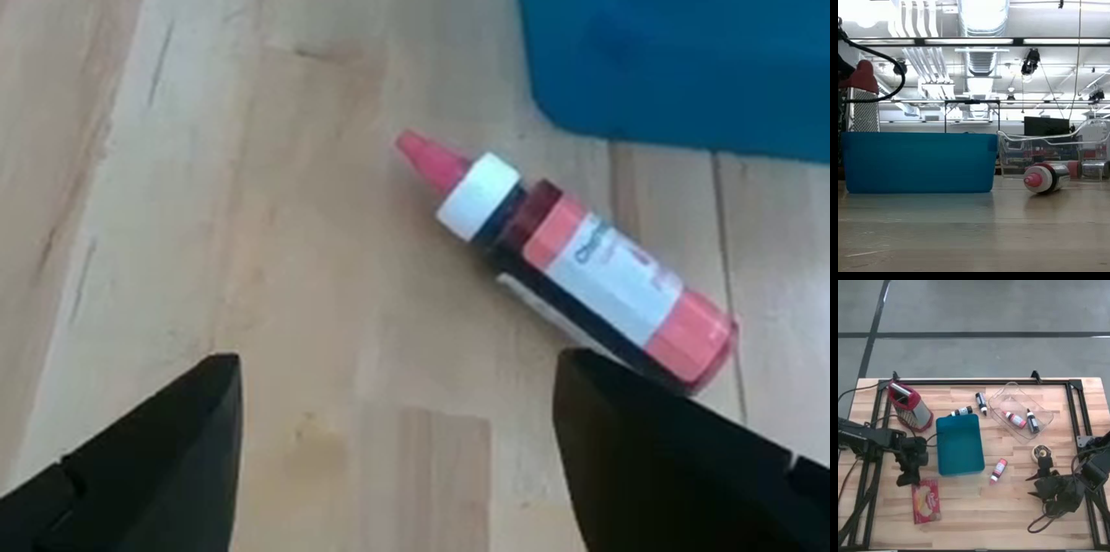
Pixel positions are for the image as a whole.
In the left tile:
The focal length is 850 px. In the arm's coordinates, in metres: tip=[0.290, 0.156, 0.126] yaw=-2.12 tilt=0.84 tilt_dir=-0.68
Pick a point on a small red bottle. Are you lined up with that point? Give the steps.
Small red bottle: at (576, 262)
Spot straight below the gripper: (305, 549)
Error right in the picture ~ 0.076 m
Error up in the picture ~ 0.079 m
Picture right, in the arm's axes = (cos(yaw), sin(yaw)) = (cos(-2.12), sin(-2.12)) = (-0.522, -0.853)
Picture up, in the arm's axes = (-sin(yaw), cos(yaw)) = (0.853, -0.522)
Move = error right * picture right + error up * picture up = 0.076 * (-0.522, -0.853) + 0.079 * (0.853, -0.522) = (0.028, -0.106) m
Goal = tip + move = (0.290, 0.156) + (0.028, -0.106) = (0.318, 0.050) m
Distance to move = sqrt(0.028**2 + (-0.106)**2) = 0.110 m
Lined up (within 0.02 m)? 0.110 >= 0.02, so no
